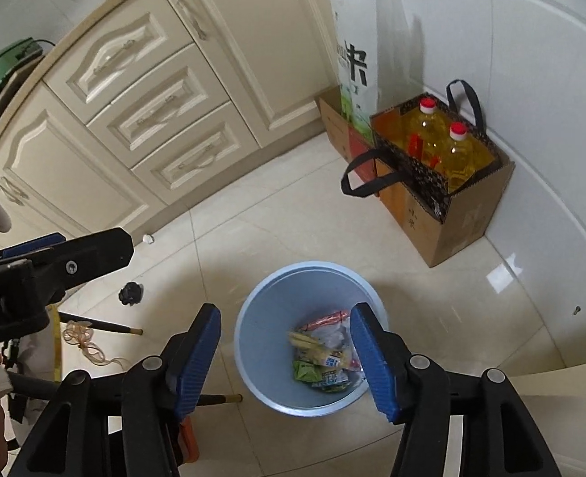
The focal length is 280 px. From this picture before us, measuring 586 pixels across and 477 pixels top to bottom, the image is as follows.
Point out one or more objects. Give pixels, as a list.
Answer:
- stringy scrap (89, 344)

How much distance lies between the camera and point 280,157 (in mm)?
1015

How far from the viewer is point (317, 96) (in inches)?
32.82

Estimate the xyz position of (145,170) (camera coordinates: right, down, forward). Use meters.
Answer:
(-0.503, -0.235, 0.825)

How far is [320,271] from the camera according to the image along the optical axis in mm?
466

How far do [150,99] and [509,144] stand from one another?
2.944ft

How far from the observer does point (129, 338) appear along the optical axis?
838 millimetres

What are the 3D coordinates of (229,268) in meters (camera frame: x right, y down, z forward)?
(-0.201, 0.096, 0.855)

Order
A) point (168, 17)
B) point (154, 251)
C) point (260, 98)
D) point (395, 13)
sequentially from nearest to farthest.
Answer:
point (395, 13), point (168, 17), point (260, 98), point (154, 251)

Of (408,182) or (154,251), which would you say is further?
(154,251)

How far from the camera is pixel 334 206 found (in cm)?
84.1

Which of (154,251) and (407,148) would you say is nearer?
(407,148)

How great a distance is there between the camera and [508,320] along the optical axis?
1.674 ft

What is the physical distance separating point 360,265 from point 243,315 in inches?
15.13

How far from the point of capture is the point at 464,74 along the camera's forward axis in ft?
1.24

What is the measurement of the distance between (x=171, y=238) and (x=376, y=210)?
758mm

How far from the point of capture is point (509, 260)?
54.6 centimetres

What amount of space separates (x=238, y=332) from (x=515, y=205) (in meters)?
0.61
